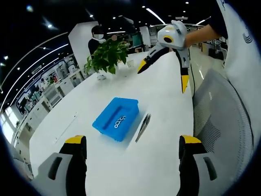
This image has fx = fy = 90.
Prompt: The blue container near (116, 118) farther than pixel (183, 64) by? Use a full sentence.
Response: In this image, the blue container near (116, 118) is behind pixel (183, 64) by roughly 158 millimetres.

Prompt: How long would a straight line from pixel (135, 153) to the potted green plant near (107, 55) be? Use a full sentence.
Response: From pixel (135, 153) to the potted green plant near (107, 55) it is 579 millimetres.

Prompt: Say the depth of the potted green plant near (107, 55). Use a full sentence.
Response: In this image, the depth of the potted green plant near (107, 55) is roughly 523 millimetres.

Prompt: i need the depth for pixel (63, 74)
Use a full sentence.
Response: In camera coordinates, pixel (63, 74) has a depth of 2393 millimetres.

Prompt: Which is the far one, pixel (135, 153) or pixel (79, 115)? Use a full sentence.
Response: Of the two, pixel (135, 153) and pixel (79, 115), the farther is pixel (79, 115).

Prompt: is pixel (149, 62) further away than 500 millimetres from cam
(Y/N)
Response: N

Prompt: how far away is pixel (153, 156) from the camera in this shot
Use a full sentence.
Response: The depth of pixel (153, 156) is 201 millimetres.

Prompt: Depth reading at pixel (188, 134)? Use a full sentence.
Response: The distance between the lens and pixel (188, 134) is 215 millimetres.

